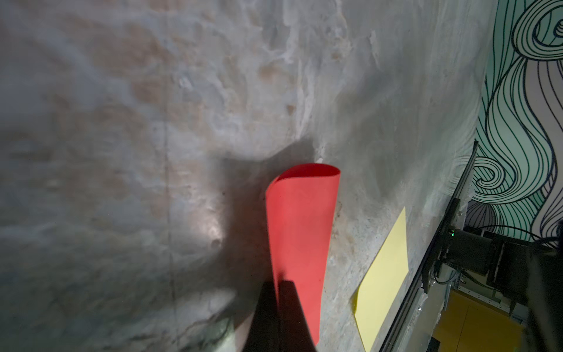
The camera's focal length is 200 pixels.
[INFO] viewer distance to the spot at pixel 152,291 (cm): 6.4
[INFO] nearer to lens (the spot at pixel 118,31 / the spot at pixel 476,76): spot at pixel 118,31
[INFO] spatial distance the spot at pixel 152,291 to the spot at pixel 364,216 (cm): 14.3
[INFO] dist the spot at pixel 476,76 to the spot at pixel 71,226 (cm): 53.3
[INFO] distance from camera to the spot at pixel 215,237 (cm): 7.5
